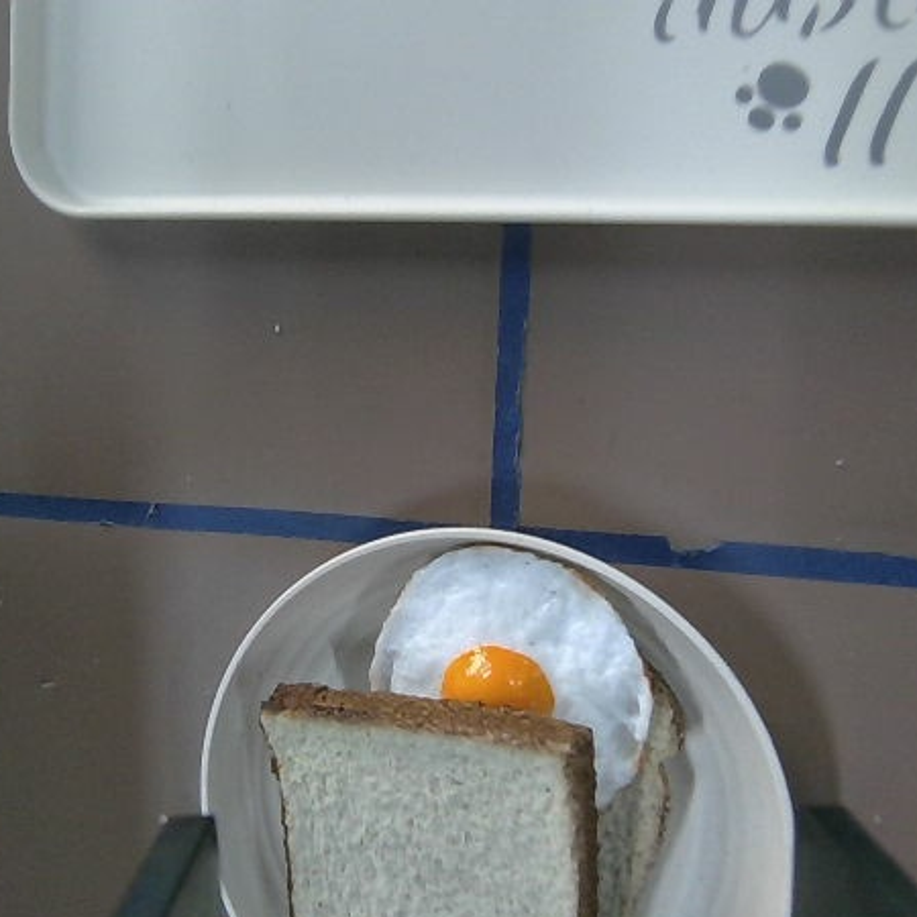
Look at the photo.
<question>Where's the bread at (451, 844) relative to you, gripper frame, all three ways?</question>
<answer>6 mm to the left, 69 mm down and 130 mm forward, gripper frame.</answer>
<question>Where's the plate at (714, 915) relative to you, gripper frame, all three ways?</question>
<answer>78 mm to the right, 94 mm down and 132 mm forward, gripper frame.</answer>
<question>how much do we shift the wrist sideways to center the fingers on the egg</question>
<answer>Approximately 10 mm to the right.</answer>
